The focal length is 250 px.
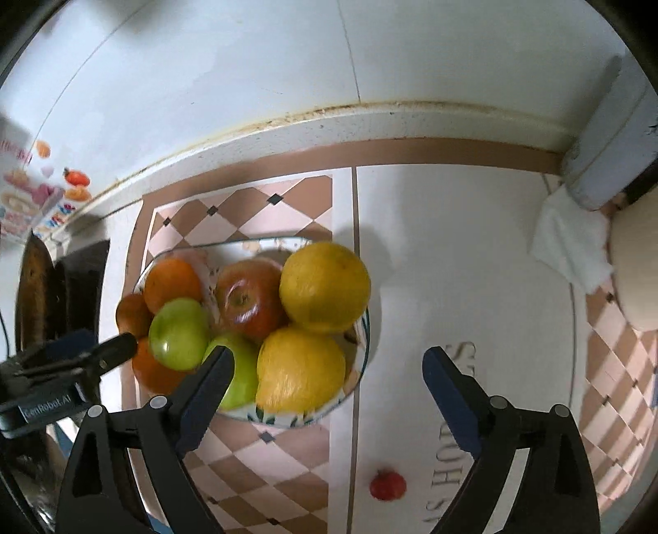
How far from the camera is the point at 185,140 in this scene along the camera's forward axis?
0.236 meters

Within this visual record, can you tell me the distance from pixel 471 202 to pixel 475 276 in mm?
73

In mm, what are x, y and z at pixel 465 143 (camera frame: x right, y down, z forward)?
(151, -148, 219)

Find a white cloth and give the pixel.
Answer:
[572,242]

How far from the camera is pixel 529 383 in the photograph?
161mm

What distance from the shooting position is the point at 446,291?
7.78 inches

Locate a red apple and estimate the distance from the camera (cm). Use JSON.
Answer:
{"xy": [249, 298], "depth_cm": 16.4}

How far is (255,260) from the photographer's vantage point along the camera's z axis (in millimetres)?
178

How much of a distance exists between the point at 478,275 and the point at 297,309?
0.158 m

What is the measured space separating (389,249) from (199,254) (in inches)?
7.22

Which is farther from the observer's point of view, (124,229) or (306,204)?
(124,229)

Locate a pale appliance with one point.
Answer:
(635, 263)

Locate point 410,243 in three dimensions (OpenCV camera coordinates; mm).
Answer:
(72, -31, 213)

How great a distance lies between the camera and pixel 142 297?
0.698 ft

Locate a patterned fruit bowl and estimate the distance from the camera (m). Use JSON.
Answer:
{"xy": [362, 341], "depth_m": 0.178}

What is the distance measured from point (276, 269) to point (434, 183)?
0.557ft

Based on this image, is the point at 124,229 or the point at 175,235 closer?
the point at 175,235

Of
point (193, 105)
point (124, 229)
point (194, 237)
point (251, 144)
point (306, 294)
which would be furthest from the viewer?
point (124, 229)

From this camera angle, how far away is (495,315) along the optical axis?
183mm

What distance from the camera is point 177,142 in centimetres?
23.6

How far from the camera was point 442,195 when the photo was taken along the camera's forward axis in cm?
21.5
